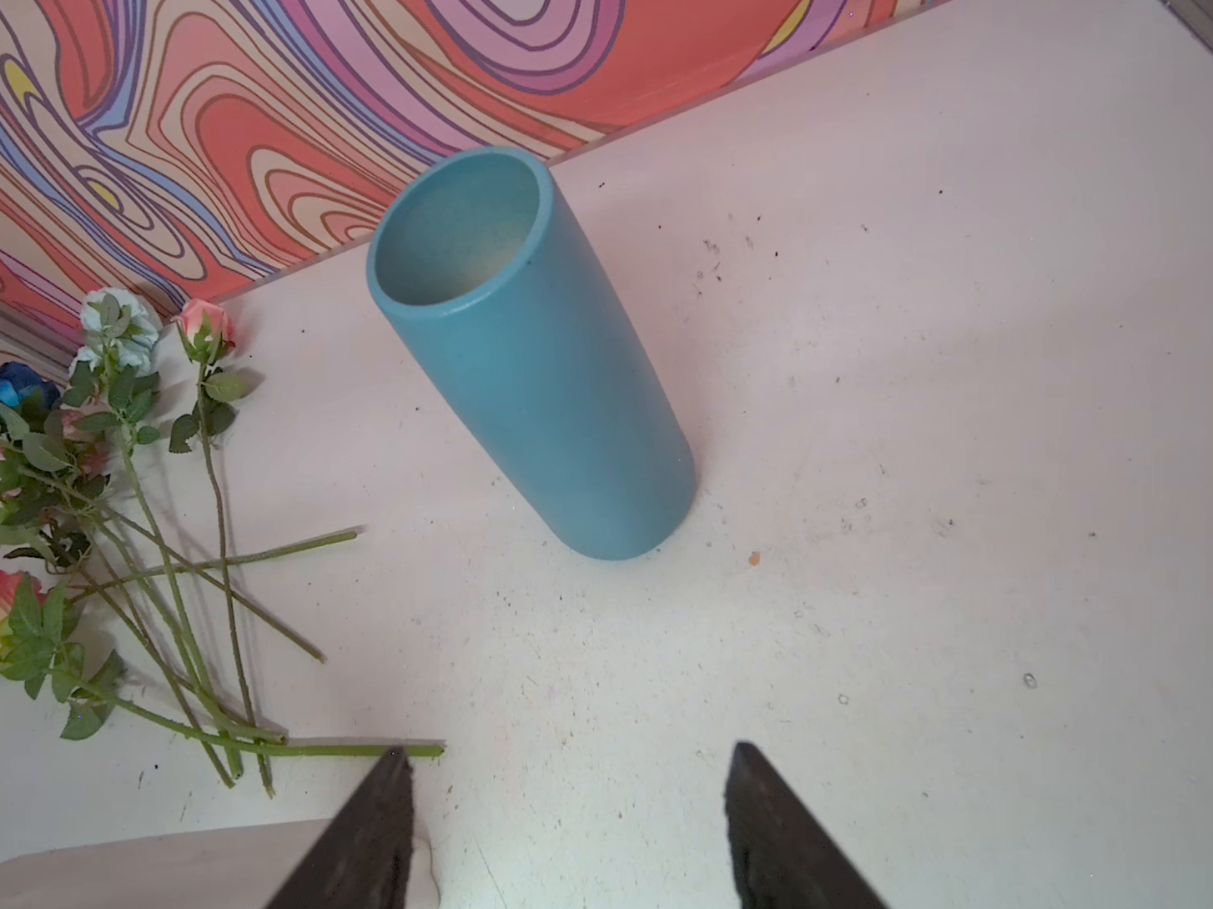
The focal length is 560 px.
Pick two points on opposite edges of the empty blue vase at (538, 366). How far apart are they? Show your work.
Actual span: about 22.0 cm
Endpoints: (424, 173), (648, 551)
Span in the image = sqrt((648 - 424)^2 + (551 - 173)^2) = 439 px
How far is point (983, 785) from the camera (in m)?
0.248
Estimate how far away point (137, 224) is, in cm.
62.3
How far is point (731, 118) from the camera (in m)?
0.473
